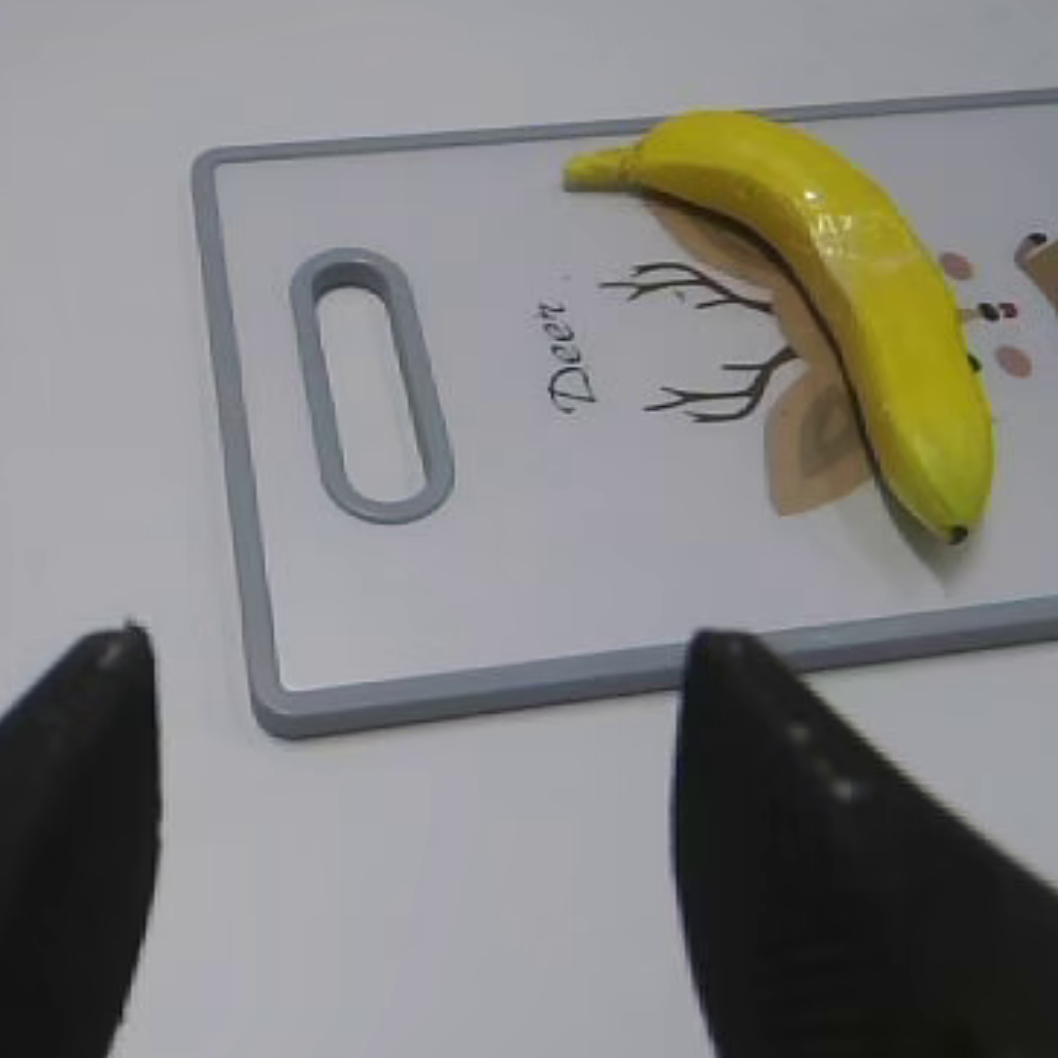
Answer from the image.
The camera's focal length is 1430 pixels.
### width of the handle (cm)? Return JSON.
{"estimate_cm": 3.9}

### How far does the camera sit from the handle (cm)? Return JSON.
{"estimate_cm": 47.7}

